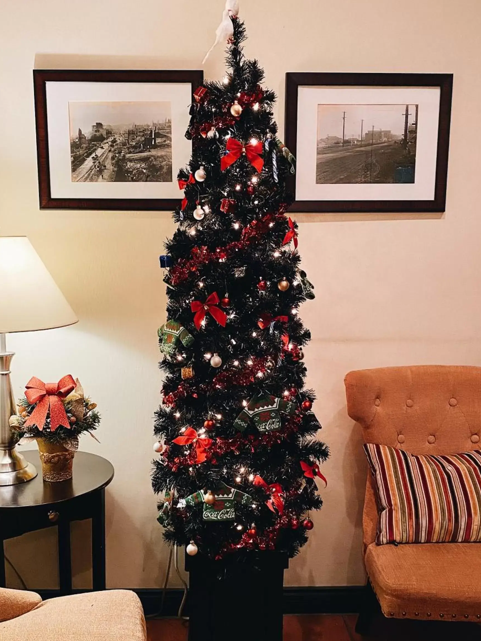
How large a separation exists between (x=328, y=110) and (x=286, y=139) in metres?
0.18

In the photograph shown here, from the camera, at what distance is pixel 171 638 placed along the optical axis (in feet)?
7.92

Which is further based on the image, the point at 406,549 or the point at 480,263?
the point at 480,263

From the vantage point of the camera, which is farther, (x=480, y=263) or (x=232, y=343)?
(x=480, y=263)

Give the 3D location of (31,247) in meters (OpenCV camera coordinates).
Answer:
(-0.69, -0.24, 2.15)

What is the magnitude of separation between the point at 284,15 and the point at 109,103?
2.29 ft

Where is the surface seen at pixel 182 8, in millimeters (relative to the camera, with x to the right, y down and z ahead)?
(-205, -1095, 2337)

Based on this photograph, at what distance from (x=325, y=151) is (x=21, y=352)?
1.37m

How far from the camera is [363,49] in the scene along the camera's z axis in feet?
7.87

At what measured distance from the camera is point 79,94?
234cm

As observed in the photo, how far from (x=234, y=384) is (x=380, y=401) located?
64 centimetres

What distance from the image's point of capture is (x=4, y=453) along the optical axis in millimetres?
2165

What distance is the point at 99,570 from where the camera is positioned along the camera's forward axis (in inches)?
87.2

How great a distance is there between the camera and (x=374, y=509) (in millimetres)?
2231

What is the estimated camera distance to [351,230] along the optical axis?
248cm

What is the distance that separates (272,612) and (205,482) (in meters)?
0.53

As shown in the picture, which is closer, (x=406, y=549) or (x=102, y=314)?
(x=406, y=549)

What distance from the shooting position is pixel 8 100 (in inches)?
92.3

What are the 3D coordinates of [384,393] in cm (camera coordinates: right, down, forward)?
(52, 26, 233)

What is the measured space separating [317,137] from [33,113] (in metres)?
1.03

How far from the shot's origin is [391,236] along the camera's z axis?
2.49 meters
